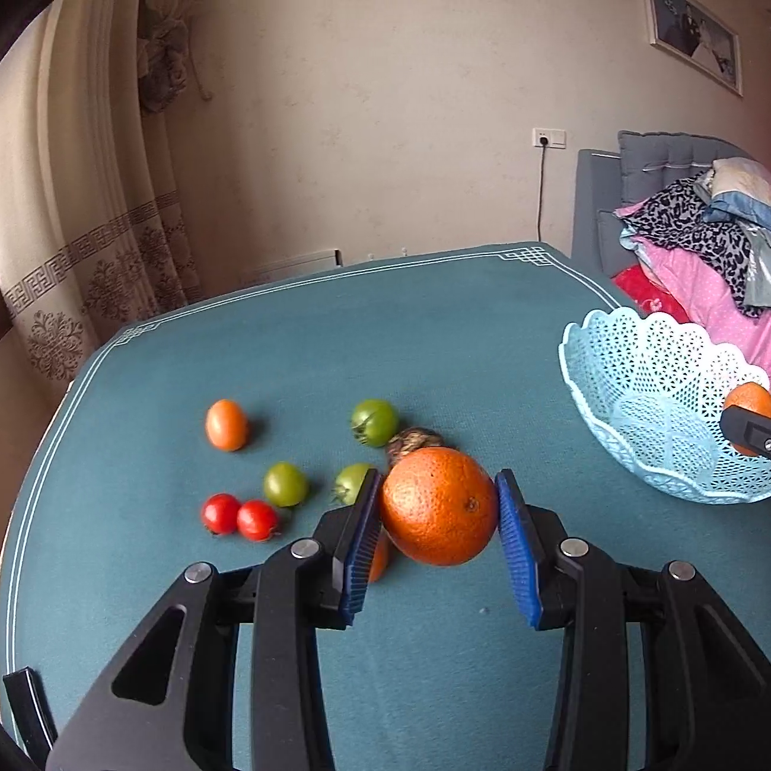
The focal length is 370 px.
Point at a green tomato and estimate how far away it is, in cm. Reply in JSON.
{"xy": [373, 419], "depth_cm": 25.1}
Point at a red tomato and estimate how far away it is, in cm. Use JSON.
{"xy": [257, 520], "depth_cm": 19.6}
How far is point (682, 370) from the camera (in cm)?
29.4
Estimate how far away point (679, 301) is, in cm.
115.4
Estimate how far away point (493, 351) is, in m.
0.35
